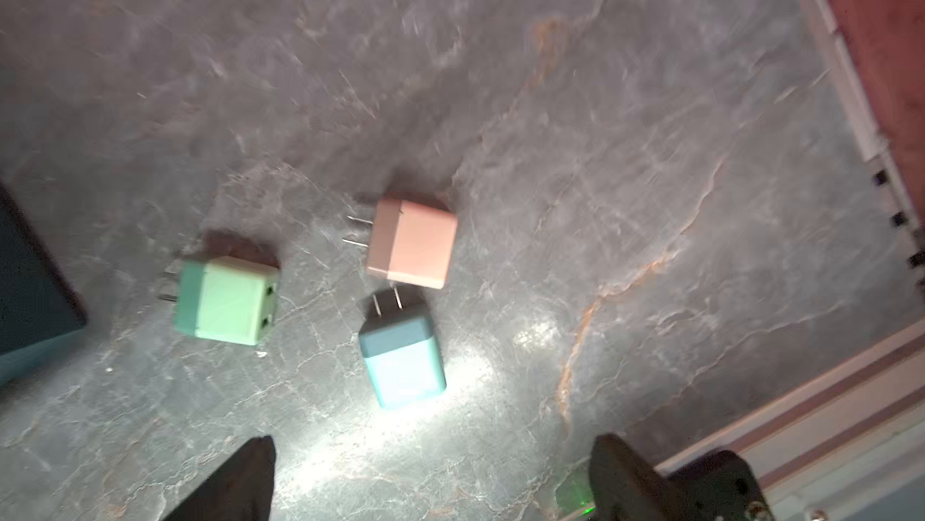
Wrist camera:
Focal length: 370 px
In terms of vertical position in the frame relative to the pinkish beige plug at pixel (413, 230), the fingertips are further down.
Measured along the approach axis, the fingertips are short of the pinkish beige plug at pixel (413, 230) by 12.1 centimeters.
